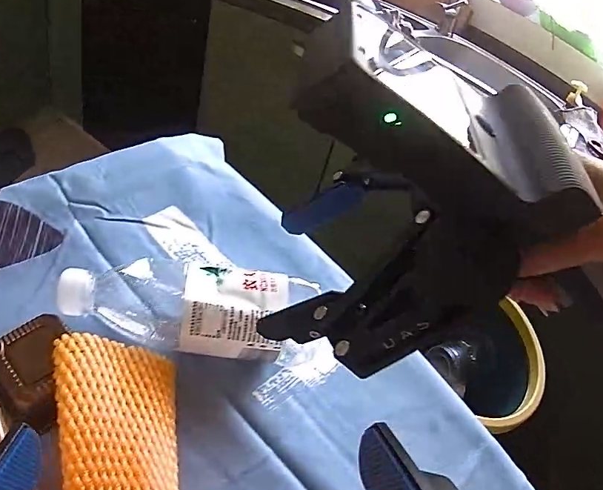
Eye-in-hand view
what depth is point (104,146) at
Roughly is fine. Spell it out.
one hundred fifty-four centimetres
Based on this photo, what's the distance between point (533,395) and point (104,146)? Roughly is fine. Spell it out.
one hundred fifty-six centimetres
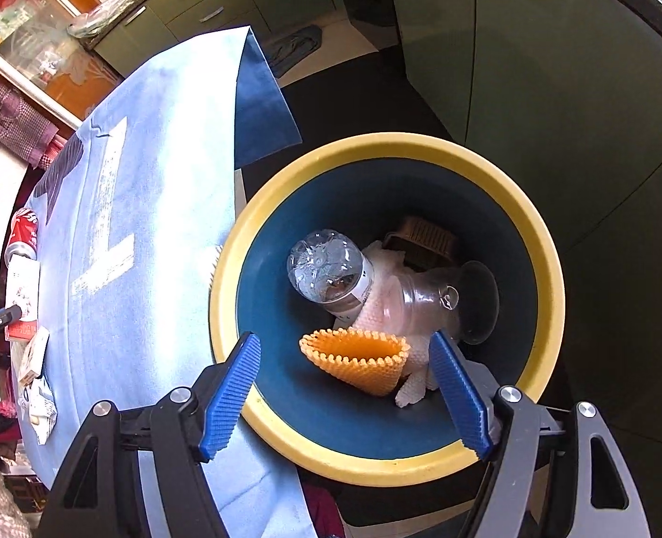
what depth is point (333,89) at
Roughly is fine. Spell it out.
one hundred six centimetres
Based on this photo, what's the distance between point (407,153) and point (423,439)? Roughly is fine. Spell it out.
twenty centimetres
